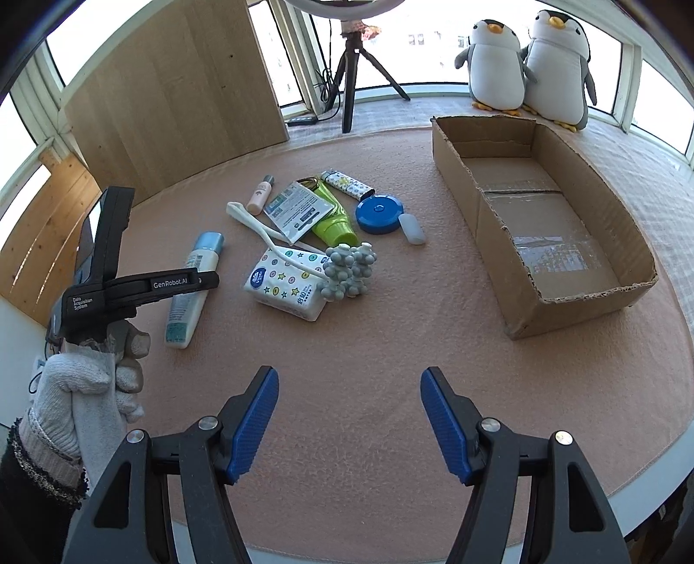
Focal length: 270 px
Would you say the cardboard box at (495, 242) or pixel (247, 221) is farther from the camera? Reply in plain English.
Checking the cardboard box at (495, 242) against pixel (247, 221), the farther from the camera turns out to be pixel (247, 221).
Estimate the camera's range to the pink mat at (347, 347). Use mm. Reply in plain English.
Along the camera's viewing axis, the pink mat at (347, 347) is 209 mm out.
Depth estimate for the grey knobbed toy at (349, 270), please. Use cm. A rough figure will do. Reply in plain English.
Looking through the camera, the grey knobbed toy at (349, 270) is about 20 cm away.
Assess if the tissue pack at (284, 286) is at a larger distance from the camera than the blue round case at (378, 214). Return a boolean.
false
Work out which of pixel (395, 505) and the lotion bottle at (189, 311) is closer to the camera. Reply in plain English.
For pixel (395, 505) versus the lotion bottle at (189, 311), closer to the camera is pixel (395, 505).
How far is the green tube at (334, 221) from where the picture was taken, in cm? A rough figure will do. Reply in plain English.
The range from the camera to the green tube at (334, 221) is 25 cm.
